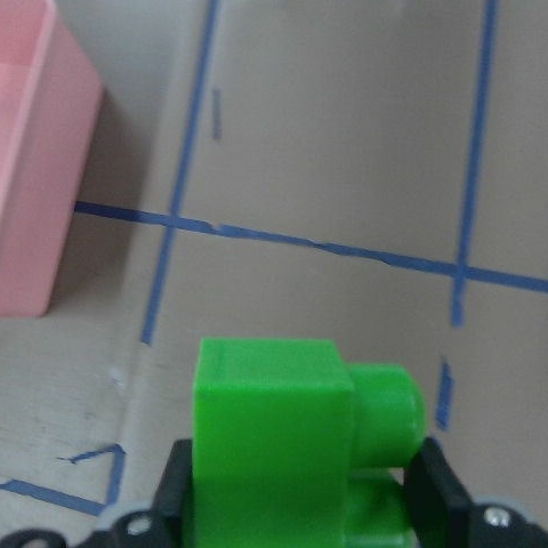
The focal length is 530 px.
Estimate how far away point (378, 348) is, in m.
0.407
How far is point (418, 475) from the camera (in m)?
0.137
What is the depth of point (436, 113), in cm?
42.5
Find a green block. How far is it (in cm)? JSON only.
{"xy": [289, 419], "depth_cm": 12.8}
